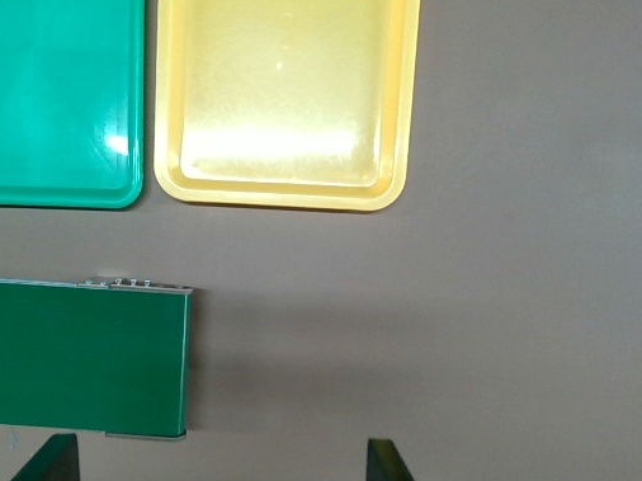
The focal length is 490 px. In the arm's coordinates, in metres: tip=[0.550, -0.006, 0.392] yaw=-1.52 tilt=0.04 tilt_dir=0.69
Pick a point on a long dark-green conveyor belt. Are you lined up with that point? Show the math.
Long dark-green conveyor belt: pixel (17, 353)
Going straight down, the gripper lands at: (255, 295)
Gap right in the picture ≈ -0.242 m
Gap up in the picture ≈ -0.049 m
Picture right, in the arm's axes = (cos(yaw), sin(yaw)) = (cos(-1.52), sin(-1.52)) = (0.051, -0.999)
Picture up, in the arm's axes = (-sin(yaw), cos(yaw)) = (0.999, 0.051)
Move = gap right × picture right + gap up × picture up = -0.242 × (0.051, -0.999) + (-0.049) × (0.999, 0.051) = (-0.061, 0.239) m
Target = tip + move = (0.550, -0.006) + (-0.061, 0.239) = (0.489, 0.233) m
Length of the move = √((-0.061)² + 0.239²) = 0.247 m
Lined up (within 0.02 m)? 0.247 ≥ 0.02, so no
